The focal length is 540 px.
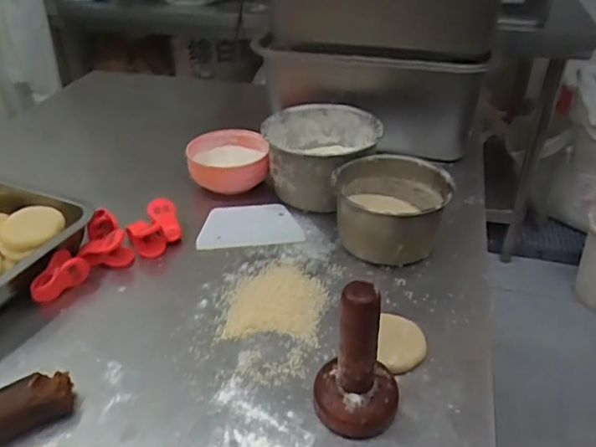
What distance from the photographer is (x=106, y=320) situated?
0.53m

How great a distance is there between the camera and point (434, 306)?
550 mm

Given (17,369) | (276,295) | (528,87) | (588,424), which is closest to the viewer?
(17,369)

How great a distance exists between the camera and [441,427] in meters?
0.43

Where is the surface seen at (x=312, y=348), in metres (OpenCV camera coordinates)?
(0.014, 0.116, 0.499)

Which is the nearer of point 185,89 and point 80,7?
point 185,89

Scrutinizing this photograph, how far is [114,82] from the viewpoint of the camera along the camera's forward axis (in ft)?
3.64

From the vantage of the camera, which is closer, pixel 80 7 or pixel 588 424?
pixel 588 424

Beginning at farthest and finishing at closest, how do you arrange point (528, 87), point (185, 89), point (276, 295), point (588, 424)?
1. point (528, 87)
2. point (588, 424)
3. point (185, 89)
4. point (276, 295)

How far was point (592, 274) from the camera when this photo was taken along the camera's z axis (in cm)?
169.1

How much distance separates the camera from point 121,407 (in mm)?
448

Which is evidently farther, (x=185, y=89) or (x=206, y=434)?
(x=185, y=89)

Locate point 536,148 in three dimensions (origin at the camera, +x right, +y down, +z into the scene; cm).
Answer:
(83.7, -26.3, 189.8)

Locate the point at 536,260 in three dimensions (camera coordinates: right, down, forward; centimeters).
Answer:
(83.9, 13.1, 190.2)

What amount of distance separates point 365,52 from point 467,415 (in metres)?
0.49

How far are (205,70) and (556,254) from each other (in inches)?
57.04

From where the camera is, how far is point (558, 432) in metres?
1.47

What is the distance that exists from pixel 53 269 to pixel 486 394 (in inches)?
17.04

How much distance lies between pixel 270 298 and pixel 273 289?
0.048 ft

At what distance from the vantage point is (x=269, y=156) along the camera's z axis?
2.283 feet

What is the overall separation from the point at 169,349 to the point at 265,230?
20.8cm

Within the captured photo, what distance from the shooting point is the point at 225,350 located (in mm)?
500

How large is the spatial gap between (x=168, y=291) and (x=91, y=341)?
0.293ft
